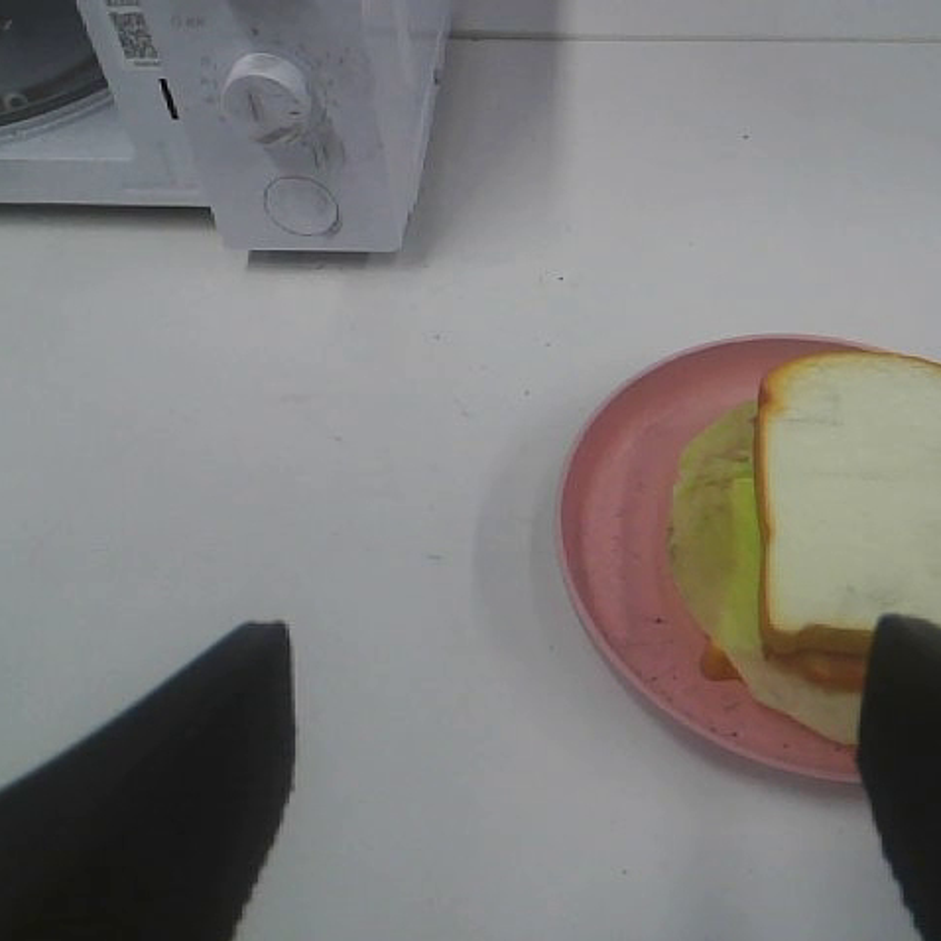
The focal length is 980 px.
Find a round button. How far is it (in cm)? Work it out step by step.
Location: (300, 205)
Edge pixels: (264, 206), (335, 206)
Span in pixels = 335 − 264 = 71 px
True span ≈ 3.5 cm
Distance = focal length × true span / span in pixels = 980 × 3.5 / 71 = 48.3 cm
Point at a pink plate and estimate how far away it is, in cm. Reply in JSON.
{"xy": [621, 471], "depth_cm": 43.7}
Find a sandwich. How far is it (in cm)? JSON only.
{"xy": [865, 493], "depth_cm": 37.5}
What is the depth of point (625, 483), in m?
0.43
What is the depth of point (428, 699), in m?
0.38
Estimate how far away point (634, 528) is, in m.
0.42
